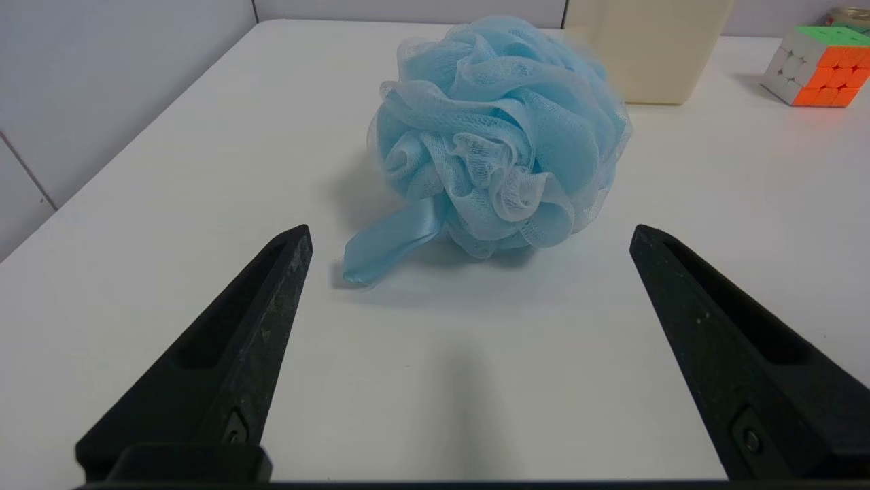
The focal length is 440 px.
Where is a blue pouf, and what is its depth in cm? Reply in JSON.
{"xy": [499, 133], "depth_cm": 18.5}
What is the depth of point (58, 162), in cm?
28.0
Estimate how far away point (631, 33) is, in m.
0.36
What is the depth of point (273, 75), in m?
0.43
